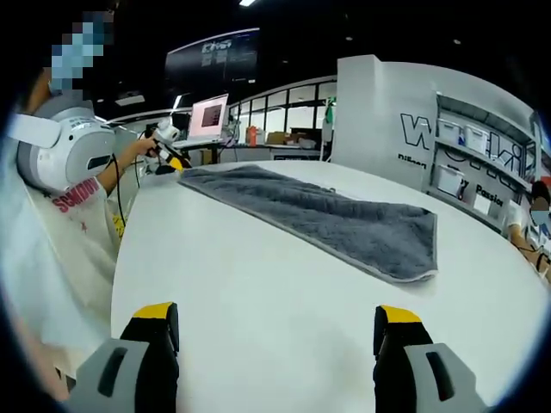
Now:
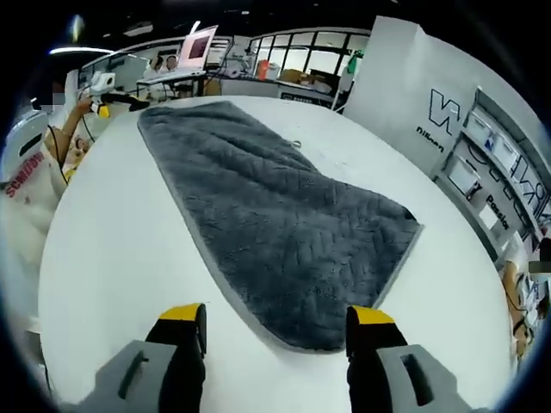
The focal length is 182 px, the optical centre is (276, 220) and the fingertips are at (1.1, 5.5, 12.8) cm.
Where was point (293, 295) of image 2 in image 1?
[397, 260]
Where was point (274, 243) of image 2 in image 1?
[369, 241]
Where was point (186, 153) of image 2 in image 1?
[263, 200]
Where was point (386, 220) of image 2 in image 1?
[415, 218]
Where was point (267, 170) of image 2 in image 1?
[338, 204]
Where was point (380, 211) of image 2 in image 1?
[410, 214]
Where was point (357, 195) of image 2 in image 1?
[394, 208]
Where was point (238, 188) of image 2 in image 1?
[324, 217]
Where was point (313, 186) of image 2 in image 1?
[369, 208]
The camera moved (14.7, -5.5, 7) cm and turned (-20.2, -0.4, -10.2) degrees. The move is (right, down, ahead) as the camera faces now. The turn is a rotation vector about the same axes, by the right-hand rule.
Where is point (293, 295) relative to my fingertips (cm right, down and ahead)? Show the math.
Match in image 1: (397, 260)
Lens distortion: too large to triangulate
Depth by eye ≈ 14.8 cm
Right of the camera ≈ 1.5 cm
Down from the camera ≈ 6.5 cm
Offset = (right, down, depth) - fingertips = (1.5, 6.5, 14.8) - (1.1, 5.5, 12.8) = (0.4, 1.0, 2.0) cm
Is that point where the fingertips would close? no
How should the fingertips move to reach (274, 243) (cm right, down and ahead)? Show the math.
Match in image 1: (369, 241)
Lens distortion: too large to triangulate
Depth by eye ≈ 18.1 cm
Right of the camera = (x - centre x) · depth / focal length = (274 - 276) · 18.1 / 182 = -0.2 cm
Down from the camera = (y - centre y) · depth / focal length = (243 - 220) · 18.1 / 182 = 2.3 cm
Offset = (right, down, depth) - fingertips = (-0.2, 2.3, 18.1) - (1.1, 5.5, 12.8) = (-1.3, -3.2, 5.3) cm
Is that point where the fingertips would close? no
